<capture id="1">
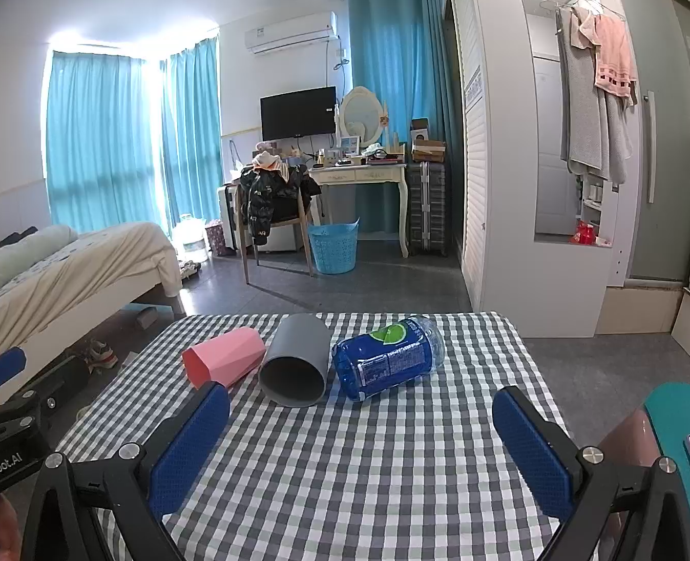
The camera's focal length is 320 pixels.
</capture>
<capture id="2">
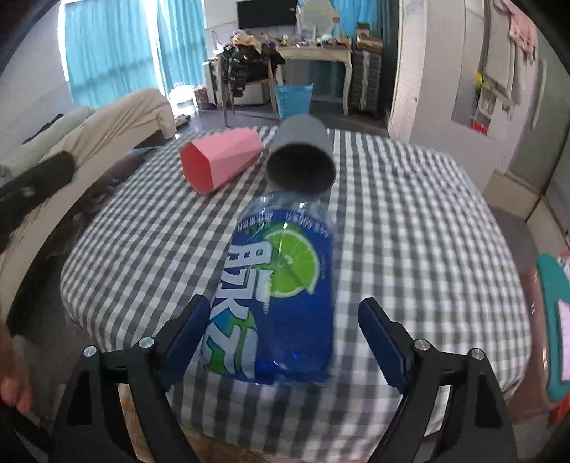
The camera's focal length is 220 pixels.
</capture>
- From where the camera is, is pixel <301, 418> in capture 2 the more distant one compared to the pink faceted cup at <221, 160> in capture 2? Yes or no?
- No.
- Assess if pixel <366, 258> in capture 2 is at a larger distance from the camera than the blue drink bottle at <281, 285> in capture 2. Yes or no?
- Yes.
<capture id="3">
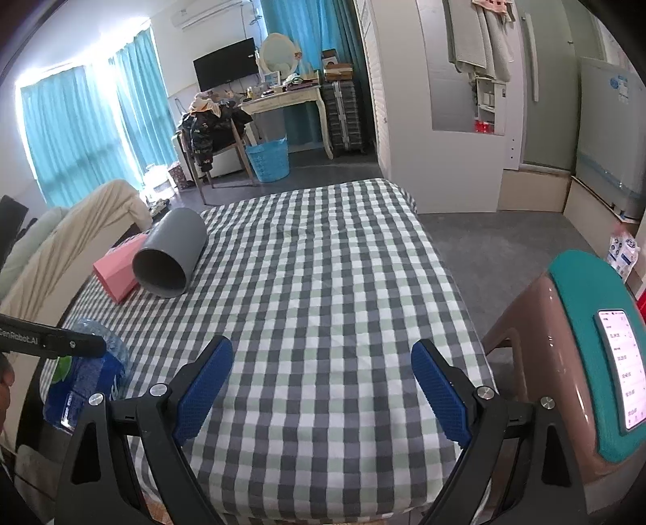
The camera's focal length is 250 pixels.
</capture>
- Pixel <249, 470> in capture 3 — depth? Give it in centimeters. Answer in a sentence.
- Pixel <249, 470> in capture 3 has a depth from the camera of 11.3 centimeters.
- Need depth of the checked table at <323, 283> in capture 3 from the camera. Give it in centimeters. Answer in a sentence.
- The estimated depth of the checked table at <323, 283> in capture 3 from the camera is 22.7 centimeters.
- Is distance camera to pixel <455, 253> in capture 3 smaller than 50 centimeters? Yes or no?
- No.
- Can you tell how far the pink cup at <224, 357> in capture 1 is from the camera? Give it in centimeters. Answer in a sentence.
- Relative to the camera, the pink cup at <224, 357> in capture 1 sits at a depth of 33.6 centimeters.
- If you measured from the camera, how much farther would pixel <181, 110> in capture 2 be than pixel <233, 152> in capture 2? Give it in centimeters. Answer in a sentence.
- The offset in depth of pixel <181, 110> in capture 2 relative to pixel <233, 152> in capture 2 is 190.9 centimeters.
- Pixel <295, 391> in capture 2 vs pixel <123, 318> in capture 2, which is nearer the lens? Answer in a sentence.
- Checking pixel <295, 391> in capture 2 against pixel <123, 318> in capture 2, the one with less depth is pixel <295, 391> in capture 2.
